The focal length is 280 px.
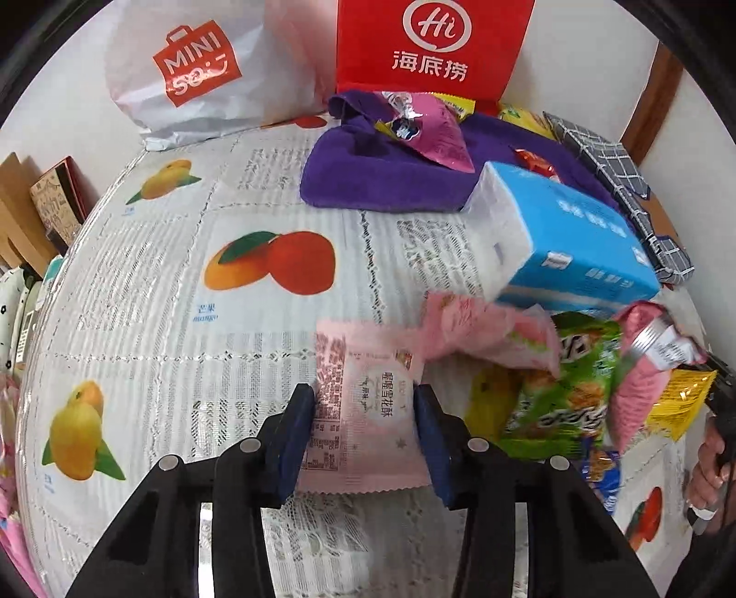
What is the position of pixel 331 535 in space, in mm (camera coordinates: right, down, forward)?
(-13, 90, 93)

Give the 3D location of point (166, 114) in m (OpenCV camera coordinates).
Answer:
(-0.229, -0.239, 0.202)

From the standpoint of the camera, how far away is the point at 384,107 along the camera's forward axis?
0.755ft

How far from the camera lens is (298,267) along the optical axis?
16.2 cm

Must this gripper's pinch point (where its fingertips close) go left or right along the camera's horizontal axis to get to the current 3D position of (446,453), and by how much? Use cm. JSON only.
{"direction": "right", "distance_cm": 2.4}

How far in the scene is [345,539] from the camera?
3.63 inches

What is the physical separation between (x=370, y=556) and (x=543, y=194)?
212mm

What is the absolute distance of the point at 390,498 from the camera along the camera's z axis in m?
0.10

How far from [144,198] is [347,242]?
0.21m

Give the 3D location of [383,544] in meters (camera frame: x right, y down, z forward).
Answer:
(0.009, 0.095, 0.092)

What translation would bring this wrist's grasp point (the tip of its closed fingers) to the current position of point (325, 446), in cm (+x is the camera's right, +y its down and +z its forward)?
(-1.4, 1.4, -3.0)

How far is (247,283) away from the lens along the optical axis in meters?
0.15

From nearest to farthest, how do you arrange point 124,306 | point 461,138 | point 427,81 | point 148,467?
point 148,467 < point 124,306 < point 461,138 < point 427,81

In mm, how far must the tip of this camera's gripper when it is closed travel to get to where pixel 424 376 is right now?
32

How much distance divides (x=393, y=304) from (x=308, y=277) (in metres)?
0.05

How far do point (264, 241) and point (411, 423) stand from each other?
0.459ft

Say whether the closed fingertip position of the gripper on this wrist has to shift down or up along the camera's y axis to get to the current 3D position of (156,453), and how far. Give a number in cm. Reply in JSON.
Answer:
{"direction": "down", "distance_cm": 3.1}

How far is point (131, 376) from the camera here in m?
0.12

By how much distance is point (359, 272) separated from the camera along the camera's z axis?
16.5 cm

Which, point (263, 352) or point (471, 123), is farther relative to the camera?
point (471, 123)

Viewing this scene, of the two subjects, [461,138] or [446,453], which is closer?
[446,453]

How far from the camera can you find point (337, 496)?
10.2 cm

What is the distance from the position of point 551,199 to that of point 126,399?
0.27 m

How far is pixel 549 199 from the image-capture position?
0.438 ft

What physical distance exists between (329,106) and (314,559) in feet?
1.33

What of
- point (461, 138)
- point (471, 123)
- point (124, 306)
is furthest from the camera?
point (471, 123)

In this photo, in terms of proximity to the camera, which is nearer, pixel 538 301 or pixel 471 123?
pixel 538 301
